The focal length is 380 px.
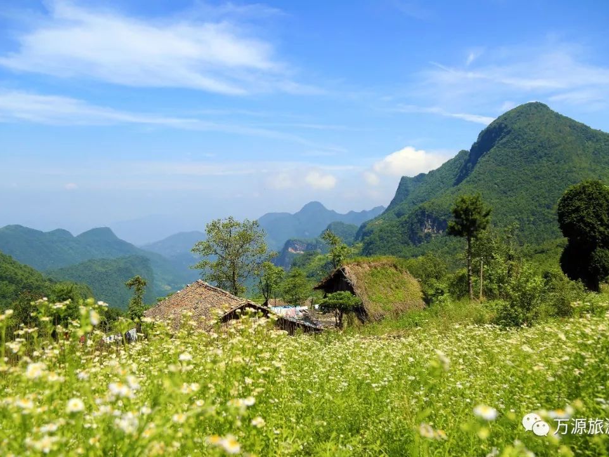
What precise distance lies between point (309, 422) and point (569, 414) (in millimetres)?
2301

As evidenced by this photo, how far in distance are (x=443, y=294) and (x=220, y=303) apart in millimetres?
18942

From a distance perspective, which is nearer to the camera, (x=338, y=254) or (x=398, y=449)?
(x=398, y=449)

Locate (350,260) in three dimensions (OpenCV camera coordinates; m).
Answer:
(3.16, 2.23, 26.29)

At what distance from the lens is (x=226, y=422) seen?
296 cm

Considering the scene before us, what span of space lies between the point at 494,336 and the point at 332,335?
5350mm

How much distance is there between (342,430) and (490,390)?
1.74 m

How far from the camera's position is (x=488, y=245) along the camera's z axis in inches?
1245

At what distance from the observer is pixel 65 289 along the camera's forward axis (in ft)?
155

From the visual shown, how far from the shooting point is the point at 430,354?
20.9ft

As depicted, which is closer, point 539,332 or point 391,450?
point 391,450

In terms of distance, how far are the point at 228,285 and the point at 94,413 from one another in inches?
1549

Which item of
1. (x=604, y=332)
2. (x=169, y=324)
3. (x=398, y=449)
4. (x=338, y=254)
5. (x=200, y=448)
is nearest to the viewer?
(x=200, y=448)

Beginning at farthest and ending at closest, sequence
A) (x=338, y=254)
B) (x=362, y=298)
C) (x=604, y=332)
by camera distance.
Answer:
1. (x=338, y=254)
2. (x=362, y=298)
3. (x=604, y=332)

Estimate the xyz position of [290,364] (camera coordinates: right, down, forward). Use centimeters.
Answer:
(-21, 203, 566)

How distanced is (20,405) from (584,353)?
5201 millimetres

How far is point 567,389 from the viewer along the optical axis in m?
3.92

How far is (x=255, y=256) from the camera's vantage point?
39.5m

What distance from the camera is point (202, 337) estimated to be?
5.10 meters

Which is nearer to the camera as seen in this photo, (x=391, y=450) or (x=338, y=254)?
(x=391, y=450)

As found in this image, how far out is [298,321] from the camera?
980 inches

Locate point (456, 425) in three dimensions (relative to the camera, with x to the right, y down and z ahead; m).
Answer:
(1.33, 1.73, 3.36)

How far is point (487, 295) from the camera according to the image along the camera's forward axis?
91.0 feet
